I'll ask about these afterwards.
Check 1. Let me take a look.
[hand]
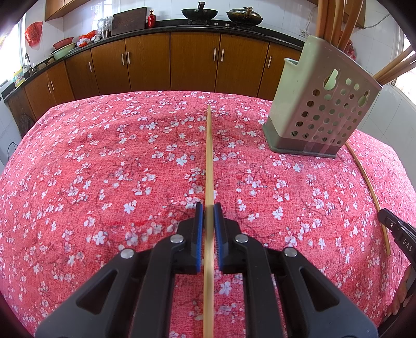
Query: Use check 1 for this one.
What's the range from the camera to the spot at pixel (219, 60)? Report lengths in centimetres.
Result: About 104.0 cm.
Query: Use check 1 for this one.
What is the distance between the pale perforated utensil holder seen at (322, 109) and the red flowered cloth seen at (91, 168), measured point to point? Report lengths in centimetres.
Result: About 26.3 cm.
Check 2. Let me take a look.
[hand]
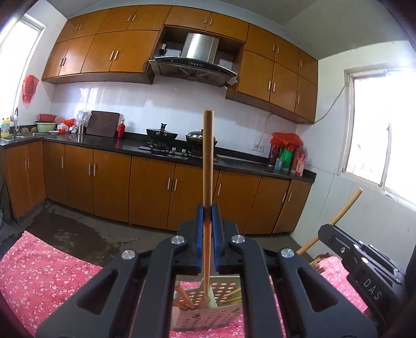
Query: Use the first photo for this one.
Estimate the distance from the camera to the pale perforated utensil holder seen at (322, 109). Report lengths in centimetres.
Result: About 13.2 cm.
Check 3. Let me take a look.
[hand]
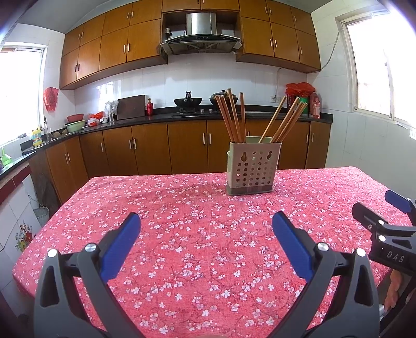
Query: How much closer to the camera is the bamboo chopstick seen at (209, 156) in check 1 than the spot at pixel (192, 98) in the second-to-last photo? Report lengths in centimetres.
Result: 157.7 cm.
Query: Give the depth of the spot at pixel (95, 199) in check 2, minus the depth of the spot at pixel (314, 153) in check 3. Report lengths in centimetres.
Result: -39.5 cm.
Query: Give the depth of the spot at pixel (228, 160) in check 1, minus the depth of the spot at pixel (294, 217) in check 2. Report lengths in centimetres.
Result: -152.5 cm.
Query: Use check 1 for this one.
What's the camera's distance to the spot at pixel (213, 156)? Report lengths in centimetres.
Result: About 16.9 cm.
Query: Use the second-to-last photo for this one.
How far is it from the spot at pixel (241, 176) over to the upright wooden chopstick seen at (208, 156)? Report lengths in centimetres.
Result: About 136.6 cm.
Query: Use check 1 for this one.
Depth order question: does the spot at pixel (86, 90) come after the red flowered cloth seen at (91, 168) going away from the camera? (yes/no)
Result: Yes.
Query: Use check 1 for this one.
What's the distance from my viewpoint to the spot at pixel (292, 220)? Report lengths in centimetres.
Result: About 12.7 cm.
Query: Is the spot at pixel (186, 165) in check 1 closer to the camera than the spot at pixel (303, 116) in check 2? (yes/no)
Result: Yes.
